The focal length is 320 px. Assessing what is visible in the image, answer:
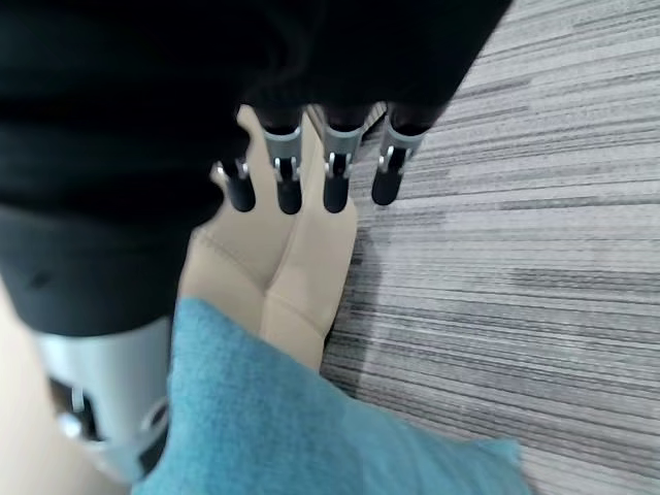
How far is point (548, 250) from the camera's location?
1.532 feet

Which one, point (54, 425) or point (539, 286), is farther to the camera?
point (539, 286)

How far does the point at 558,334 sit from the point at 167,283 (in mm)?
503

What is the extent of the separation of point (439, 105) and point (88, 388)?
10.6 cm

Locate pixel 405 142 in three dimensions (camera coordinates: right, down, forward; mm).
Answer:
(36, -47, 127)

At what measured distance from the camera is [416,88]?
0.08 metres

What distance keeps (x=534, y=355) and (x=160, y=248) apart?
497 mm

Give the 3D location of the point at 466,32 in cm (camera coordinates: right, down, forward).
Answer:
(3.0, -4.5, 6.4)

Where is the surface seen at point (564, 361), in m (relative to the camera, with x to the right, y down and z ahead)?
(0.311, 0.122, 0.406)

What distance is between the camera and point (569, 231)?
0.46m

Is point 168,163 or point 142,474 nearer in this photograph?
point 168,163

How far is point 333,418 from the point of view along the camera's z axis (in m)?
0.20

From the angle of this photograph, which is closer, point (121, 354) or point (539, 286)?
point (121, 354)

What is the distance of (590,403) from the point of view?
1.240 ft

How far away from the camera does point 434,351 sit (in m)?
0.49

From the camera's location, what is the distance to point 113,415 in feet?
0.22

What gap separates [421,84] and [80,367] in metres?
0.09

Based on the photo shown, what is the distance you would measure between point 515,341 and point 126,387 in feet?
1.61

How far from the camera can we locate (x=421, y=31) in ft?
0.20

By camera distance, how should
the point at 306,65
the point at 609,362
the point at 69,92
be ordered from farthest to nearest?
1. the point at 609,362
2. the point at 306,65
3. the point at 69,92

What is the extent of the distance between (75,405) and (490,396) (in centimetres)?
48.2

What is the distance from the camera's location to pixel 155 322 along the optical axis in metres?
0.07

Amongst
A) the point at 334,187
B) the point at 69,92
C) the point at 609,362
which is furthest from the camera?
the point at 609,362
